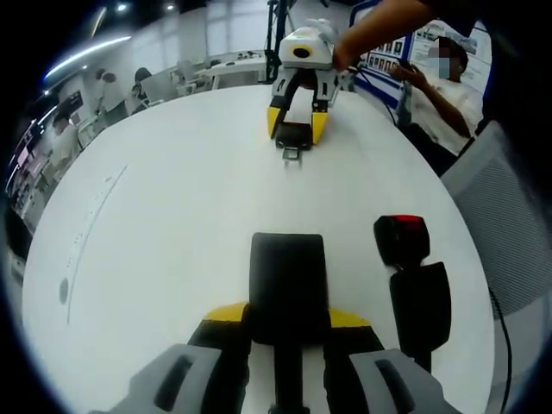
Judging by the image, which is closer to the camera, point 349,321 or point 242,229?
point 349,321

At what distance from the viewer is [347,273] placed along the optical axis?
0.467 ft

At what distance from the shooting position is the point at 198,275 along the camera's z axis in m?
0.136

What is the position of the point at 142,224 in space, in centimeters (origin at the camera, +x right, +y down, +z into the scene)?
(-16.0, 0.3, 16.2)

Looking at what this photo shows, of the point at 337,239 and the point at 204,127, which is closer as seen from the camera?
the point at 337,239

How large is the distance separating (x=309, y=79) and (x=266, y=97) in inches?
8.39

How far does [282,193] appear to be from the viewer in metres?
0.192

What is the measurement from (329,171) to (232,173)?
119mm

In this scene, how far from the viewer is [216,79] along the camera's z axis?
5.204ft

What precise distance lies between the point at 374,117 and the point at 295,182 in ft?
1.150

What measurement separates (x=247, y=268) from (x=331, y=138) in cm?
24.2

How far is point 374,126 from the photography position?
33.0 cm

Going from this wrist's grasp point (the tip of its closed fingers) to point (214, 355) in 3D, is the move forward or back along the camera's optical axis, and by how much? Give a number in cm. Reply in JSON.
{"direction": "back", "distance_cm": 6.1}

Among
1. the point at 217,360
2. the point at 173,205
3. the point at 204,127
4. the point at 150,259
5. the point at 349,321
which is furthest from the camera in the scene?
the point at 204,127

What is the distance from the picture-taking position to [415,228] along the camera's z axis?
134 mm

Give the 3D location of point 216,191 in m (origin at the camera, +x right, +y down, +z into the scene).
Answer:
(-0.076, -0.034, 0.191)

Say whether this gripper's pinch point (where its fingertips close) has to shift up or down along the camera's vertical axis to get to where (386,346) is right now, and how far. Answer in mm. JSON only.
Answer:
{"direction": "down", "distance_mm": 41}

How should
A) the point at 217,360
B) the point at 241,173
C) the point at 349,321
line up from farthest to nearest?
the point at 241,173
the point at 349,321
the point at 217,360

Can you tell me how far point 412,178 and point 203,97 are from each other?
60.0 cm

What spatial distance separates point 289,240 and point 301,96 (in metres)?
0.469

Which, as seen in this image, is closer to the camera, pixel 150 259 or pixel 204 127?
pixel 150 259

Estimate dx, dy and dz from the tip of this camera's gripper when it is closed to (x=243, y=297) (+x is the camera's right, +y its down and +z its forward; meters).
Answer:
(-0.035, -0.001, 0.013)

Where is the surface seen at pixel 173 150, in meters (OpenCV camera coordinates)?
(-0.184, -0.119, 0.247)

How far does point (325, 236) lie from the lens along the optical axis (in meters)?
0.163

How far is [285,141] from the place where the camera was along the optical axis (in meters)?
0.229

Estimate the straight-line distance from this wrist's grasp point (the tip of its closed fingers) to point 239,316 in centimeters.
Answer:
3.9

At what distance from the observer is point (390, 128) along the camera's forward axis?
13.24 inches
